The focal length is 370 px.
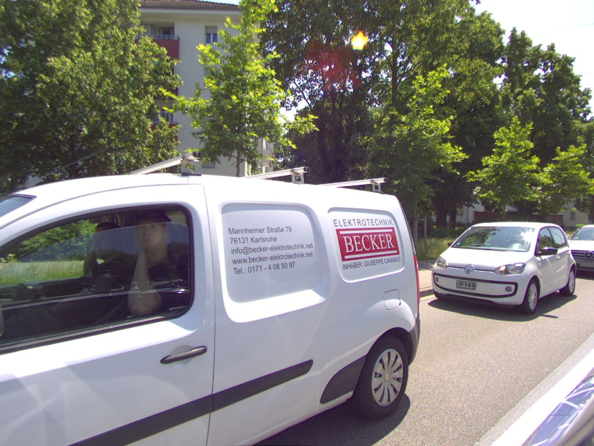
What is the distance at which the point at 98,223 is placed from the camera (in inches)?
64.2

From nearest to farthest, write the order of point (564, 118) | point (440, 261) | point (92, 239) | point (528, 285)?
1. point (92, 239)
2. point (528, 285)
3. point (440, 261)
4. point (564, 118)

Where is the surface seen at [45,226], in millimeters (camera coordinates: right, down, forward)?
(-1054, 16, 1490)

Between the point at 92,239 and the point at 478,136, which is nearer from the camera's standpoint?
the point at 92,239

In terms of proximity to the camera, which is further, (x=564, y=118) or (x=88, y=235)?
(x=564, y=118)

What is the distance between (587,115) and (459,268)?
40.2 meters

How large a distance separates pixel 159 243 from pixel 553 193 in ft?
90.9

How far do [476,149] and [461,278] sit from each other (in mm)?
20734

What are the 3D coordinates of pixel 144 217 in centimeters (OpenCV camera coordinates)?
(-84, -3, 198)

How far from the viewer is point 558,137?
32.2 meters

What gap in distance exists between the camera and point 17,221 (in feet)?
4.69

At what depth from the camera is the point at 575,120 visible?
33.5 meters

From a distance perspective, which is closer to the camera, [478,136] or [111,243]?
[111,243]

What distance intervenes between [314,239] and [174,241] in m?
0.95

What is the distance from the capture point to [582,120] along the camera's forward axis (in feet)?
113

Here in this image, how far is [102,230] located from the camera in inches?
65.5

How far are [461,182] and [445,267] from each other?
20458mm

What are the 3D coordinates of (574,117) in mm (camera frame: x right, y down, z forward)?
(25048, -9231, 34752)

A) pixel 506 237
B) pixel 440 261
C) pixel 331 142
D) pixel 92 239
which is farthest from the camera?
pixel 331 142

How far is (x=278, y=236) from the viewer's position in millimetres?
2320

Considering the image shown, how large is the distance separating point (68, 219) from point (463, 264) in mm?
6437

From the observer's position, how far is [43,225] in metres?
1.47

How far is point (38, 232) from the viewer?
4.75 ft
